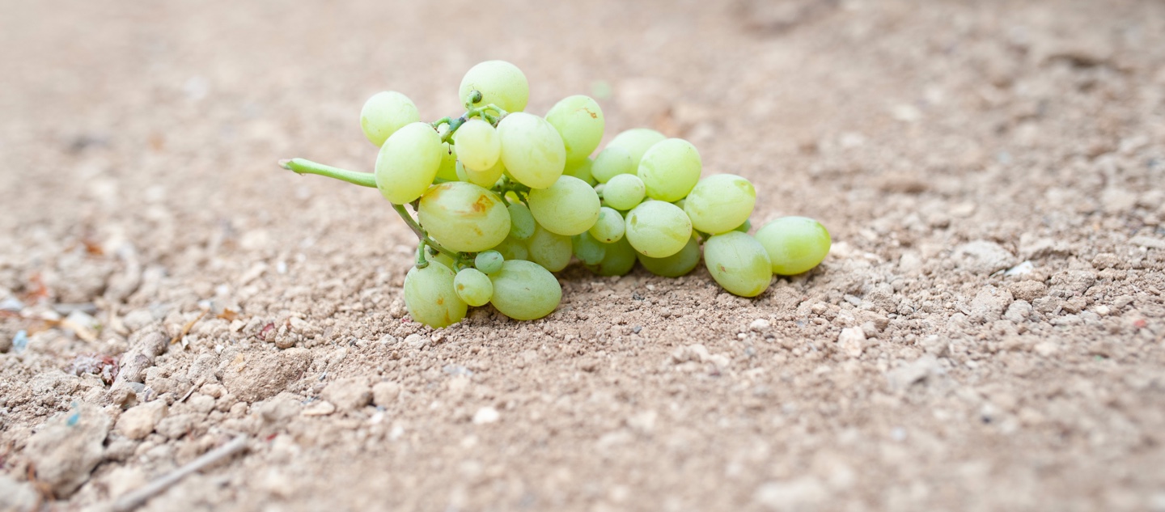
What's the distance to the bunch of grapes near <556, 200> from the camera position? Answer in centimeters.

22.5 centimeters or so.

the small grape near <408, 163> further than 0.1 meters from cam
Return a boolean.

True

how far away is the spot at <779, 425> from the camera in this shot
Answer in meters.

Estimated at 0.194 meters.

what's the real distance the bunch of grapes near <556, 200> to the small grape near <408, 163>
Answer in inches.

It's about 1.5 inches.

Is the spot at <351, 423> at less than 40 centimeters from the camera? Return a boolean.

True

